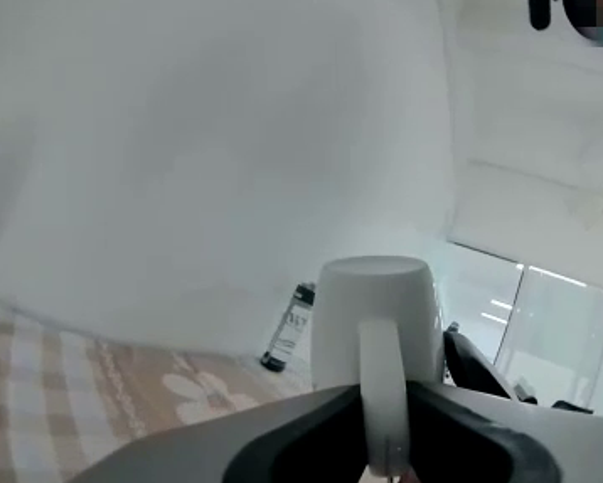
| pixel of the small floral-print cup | no small floral-print cup in this image |
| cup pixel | (376, 312) |
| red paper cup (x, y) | red paper cup not found |
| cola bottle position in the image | not visible |
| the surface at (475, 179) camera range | 246.7 centimeters |
